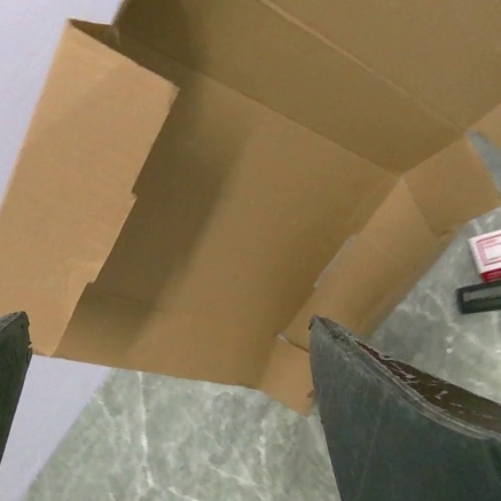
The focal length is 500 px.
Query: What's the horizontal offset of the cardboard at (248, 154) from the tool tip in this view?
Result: Right: 0.046 metres.
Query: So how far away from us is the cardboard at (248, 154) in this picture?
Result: 0.348 metres.
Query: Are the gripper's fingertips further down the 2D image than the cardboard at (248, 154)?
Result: Yes.
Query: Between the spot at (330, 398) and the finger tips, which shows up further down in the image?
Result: The spot at (330, 398).
